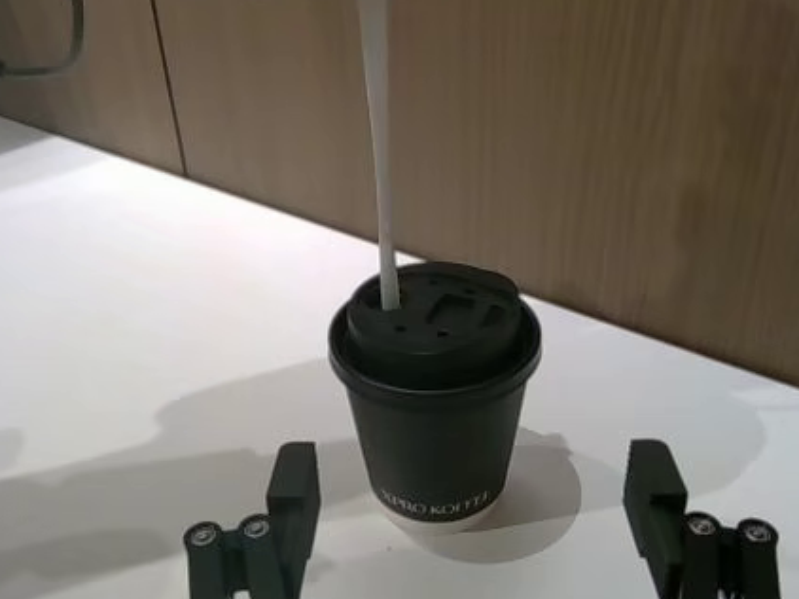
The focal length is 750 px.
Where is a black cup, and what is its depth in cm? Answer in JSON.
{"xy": [436, 370], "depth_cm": 28.3}
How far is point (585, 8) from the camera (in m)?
0.403
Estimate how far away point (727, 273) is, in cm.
42.5
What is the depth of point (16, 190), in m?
0.687
